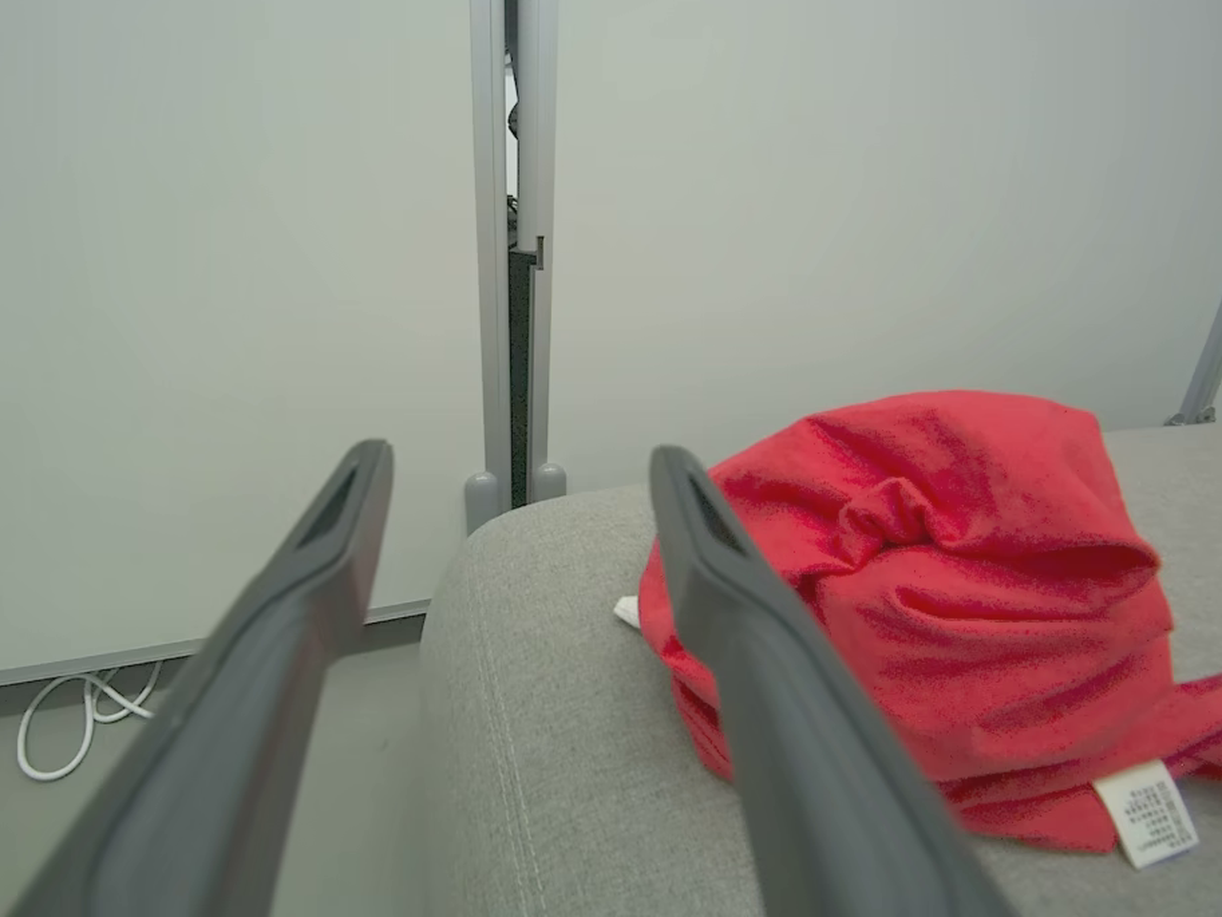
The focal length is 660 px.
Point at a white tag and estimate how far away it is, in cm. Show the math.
Pixel: (1143, 810)
Opposite edges: (1128, 770), (1167, 859)
Apparent span = √((1167 − 1128)² + (859 − 770)²) = 97 px
Actual span ≈ 3.1 cm
Distance = focal length × actual span / apparent span = 660 × 3.1 / 97 = 21.1 cm
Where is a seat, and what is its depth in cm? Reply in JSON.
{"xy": [557, 758], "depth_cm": 28.1}
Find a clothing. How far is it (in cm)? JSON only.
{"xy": [946, 584], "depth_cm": 19.4}
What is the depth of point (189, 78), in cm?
53.3
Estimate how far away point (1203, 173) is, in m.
0.82
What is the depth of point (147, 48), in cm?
51.8
